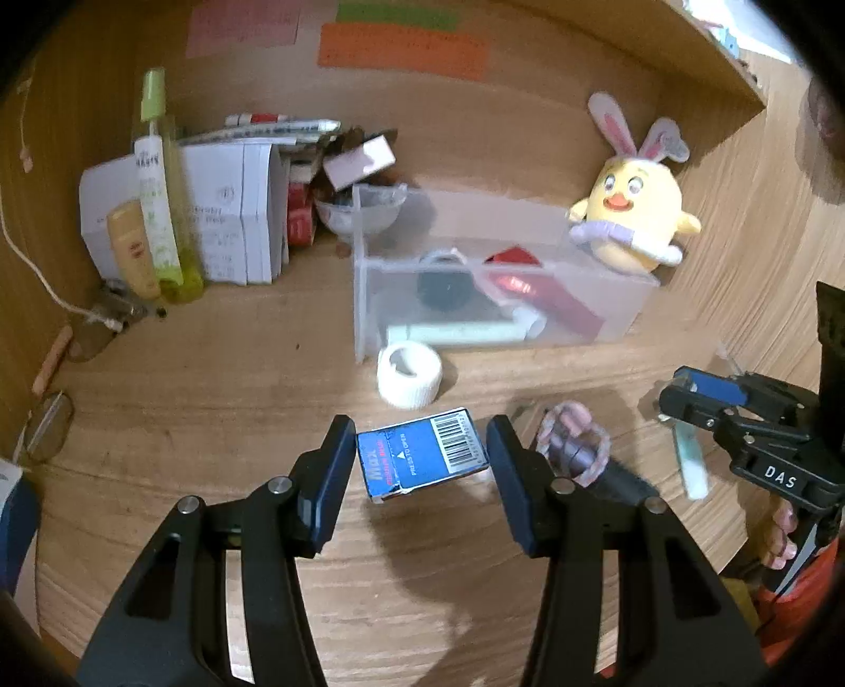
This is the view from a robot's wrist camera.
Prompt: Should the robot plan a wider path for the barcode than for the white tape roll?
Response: no

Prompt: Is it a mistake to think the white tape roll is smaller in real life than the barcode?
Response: yes

